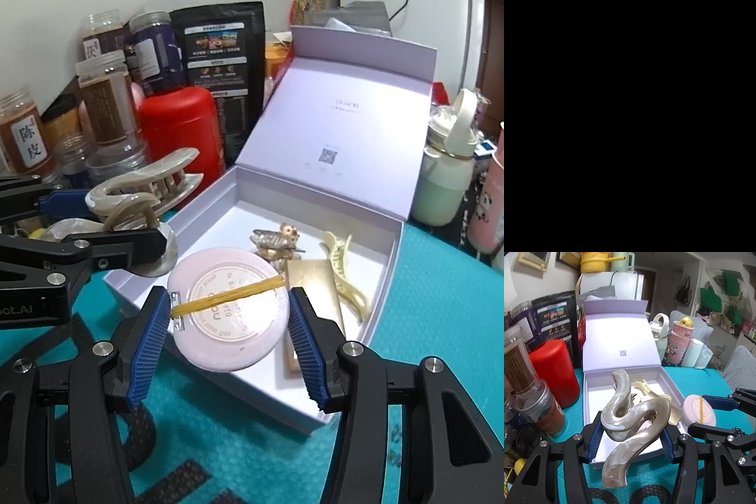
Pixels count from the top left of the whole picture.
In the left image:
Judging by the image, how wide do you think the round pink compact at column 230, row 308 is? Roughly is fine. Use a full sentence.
From the image, the width of the round pink compact at column 230, row 308 is estimated at 2 inches.

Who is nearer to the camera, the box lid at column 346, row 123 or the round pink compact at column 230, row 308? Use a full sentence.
Comparing the box lid at column 346, row 123 and the round pink compact at column 230, row 308, the smaller distance from the camera belongs to the round pink compact.

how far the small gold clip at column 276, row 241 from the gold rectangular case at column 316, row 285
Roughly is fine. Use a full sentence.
The distance from the small gold clip at column 276, row 241 to the gold rectangular case at column 316, row 285 is 3 inches.

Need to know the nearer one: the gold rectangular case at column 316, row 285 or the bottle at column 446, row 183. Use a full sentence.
Of the gold rectangular case at column 316, row 285 and the bottle at column 446, row 183, the shallower in depth is the gold rectangular case.

